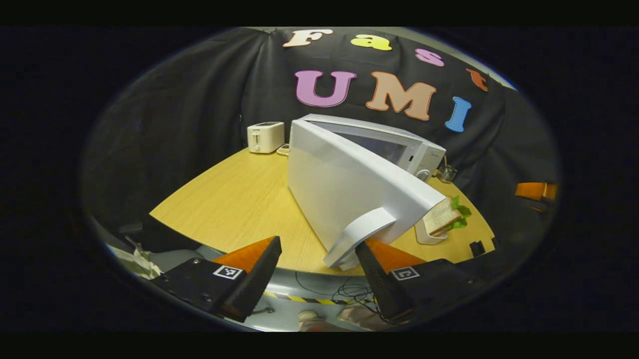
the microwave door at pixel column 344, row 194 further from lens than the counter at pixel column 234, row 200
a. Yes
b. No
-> b
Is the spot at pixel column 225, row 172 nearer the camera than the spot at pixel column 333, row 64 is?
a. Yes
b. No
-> a
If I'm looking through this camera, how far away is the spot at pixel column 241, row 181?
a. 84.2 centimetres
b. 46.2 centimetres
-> b
